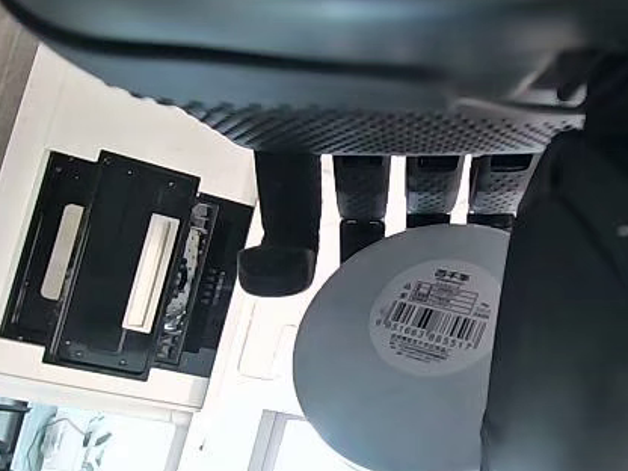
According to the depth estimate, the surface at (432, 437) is 3.4 inches from the camera.
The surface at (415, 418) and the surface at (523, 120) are 2.5 inches apart.
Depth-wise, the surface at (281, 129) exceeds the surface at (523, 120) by 0.9 inches.
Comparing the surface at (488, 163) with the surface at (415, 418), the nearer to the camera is the surface at (415, 418).
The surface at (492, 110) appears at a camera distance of 2.4 inches.
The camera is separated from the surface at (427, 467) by 3.3 inches.
